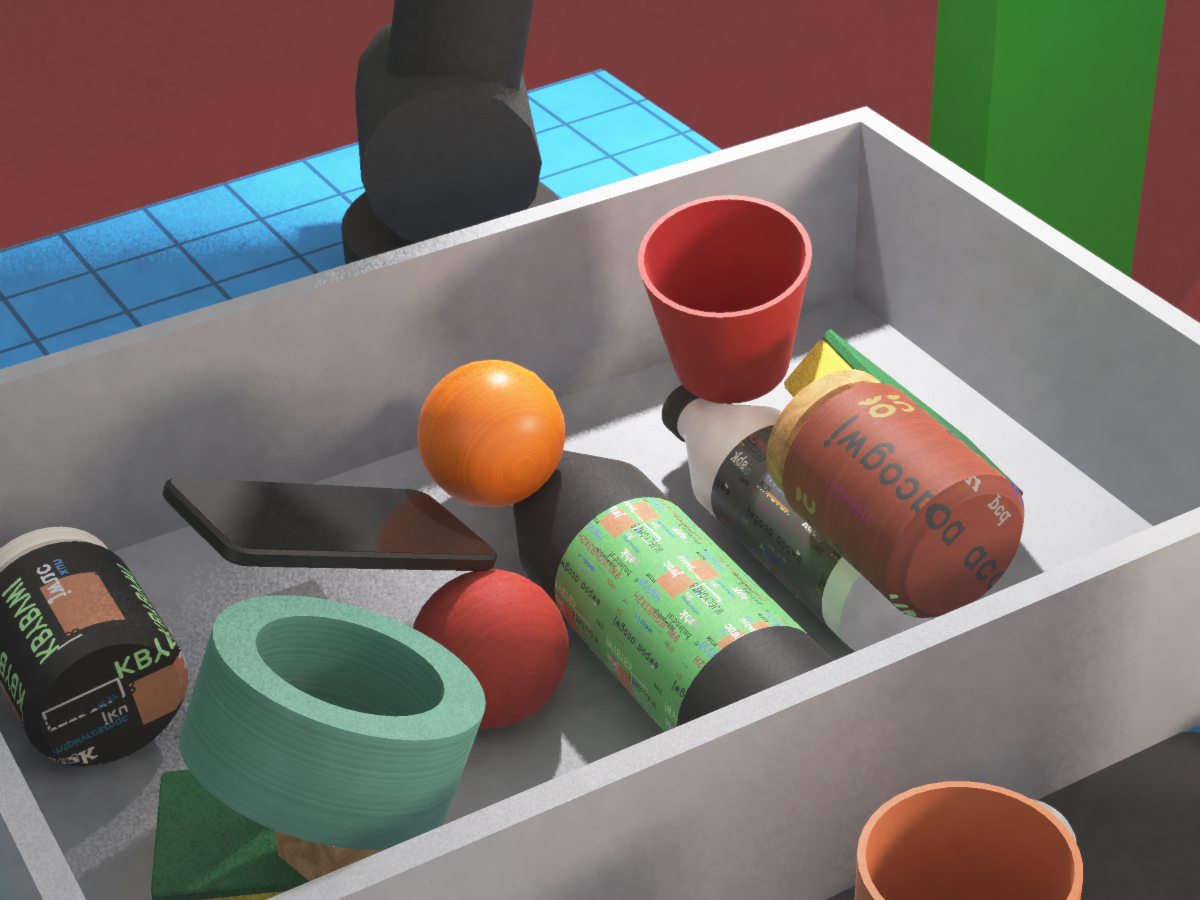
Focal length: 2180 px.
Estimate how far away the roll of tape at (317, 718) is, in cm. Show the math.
Actual size ~ 10.6 cm
Edges: (197, 679), (463, 767)
Size in the image = sqrt((463 - 197)**2 + (767 - 679)**2) = 280 px
Depth = focal length * actual size / size in the image = 2180 * 10.6 / 280 = 82.5 cm
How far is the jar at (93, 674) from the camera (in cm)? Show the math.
Actual size ~ 11.5 cm
Edges: (21, 536), (134, 751)
Size in the image = sqrt((134 - 21)**2 + (751 - 536)**2) = 243 px
Depth = focal length * actual size / size in the image = 2180 * 11.5 / 243 = 103.2 cm
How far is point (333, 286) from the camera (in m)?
1.11
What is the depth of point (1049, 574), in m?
0.90
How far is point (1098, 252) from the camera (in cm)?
226.5
